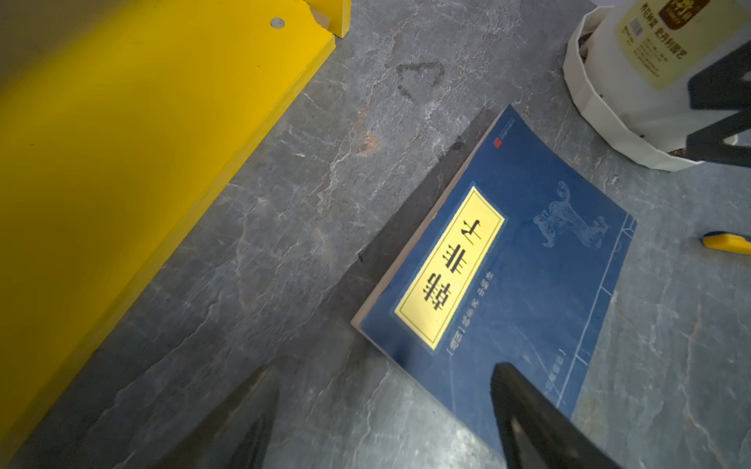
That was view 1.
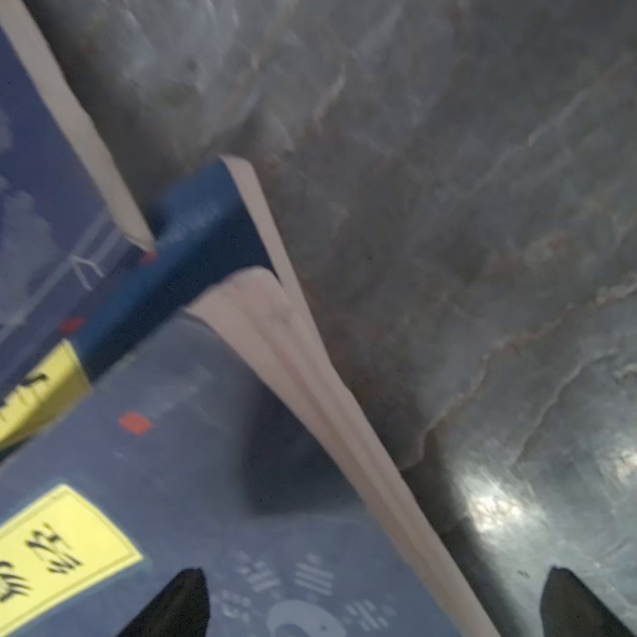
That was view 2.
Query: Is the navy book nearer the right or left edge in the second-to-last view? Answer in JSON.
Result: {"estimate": "right"}
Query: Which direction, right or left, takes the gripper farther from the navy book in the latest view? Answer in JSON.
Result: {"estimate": "right"}
